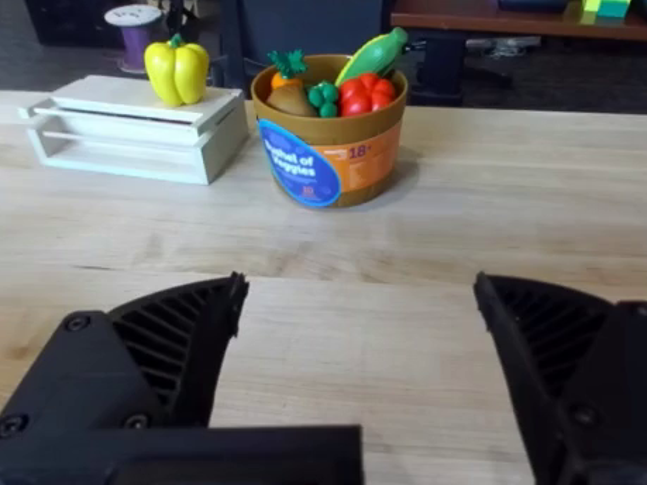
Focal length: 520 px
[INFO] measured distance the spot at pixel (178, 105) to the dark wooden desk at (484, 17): 52.7 inches.
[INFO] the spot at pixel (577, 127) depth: 23.1 inches.
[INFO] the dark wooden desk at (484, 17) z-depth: 61.1 inches.
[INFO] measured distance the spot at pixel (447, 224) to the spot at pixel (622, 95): 103.1 inches.
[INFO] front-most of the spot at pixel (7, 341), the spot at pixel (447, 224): The spot at pixel (7, 341).
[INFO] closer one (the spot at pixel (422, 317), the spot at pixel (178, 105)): The spot at pixel (422, 317).
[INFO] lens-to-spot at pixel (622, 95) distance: 99.7 inches.
